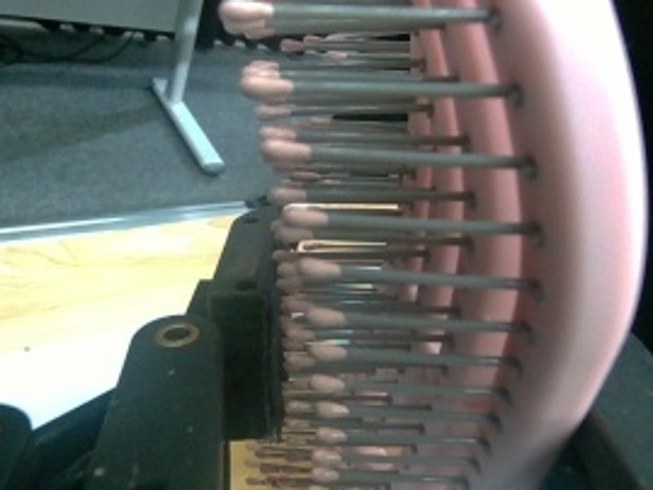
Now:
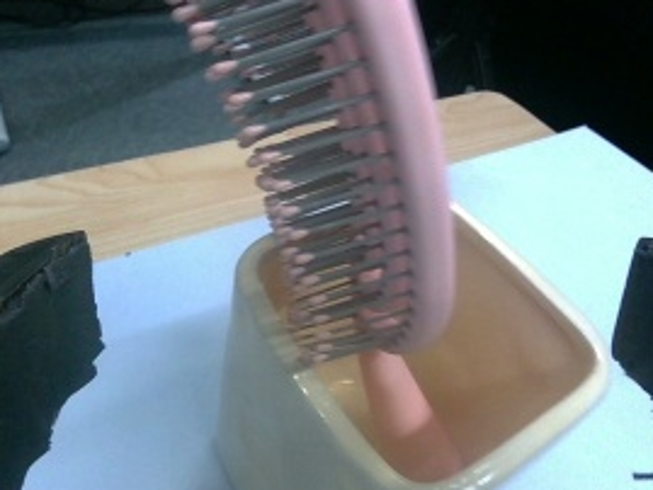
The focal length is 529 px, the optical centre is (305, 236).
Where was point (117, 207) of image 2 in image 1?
[24, 291]
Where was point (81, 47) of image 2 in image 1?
[12, 89]
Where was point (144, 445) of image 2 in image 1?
out of view
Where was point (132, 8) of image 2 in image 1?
[72, 56]
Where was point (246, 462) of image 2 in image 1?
out of view
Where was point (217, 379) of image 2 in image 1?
out of view
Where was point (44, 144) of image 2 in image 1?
out of view
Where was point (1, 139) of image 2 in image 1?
out of view
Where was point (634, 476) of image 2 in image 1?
out of view
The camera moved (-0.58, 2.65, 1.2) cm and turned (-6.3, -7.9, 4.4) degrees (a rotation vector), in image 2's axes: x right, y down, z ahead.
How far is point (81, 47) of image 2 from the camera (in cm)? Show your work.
Same point in image 1: (12, 89)
Lens distortion: small
With the camera's turn undone = (12, 89) rotated by (6.3, 7.9, -4.4) degrees = (81, 56)
Parallax in y = 56 − 47 = 9 px, too small to triangulate
Depth by eye ≈ 155.9 cm
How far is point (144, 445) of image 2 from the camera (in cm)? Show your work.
Same point in image 1: out of view, so can't triangulate
Depth by eye ≈ 20.9 cm
